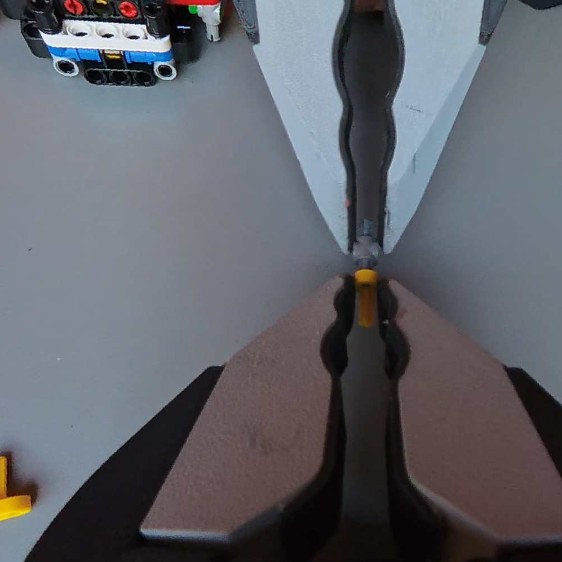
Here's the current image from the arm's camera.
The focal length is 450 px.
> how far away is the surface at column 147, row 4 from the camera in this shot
6.7 in.
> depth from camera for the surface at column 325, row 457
2.9 in.
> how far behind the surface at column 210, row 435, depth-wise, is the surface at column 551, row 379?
2.8 in.
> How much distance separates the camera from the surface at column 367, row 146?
7.5 in.
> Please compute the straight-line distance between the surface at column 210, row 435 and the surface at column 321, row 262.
3.8 in.
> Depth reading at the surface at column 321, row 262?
6.6 in.
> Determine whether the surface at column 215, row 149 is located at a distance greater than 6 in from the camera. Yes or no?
Yes.
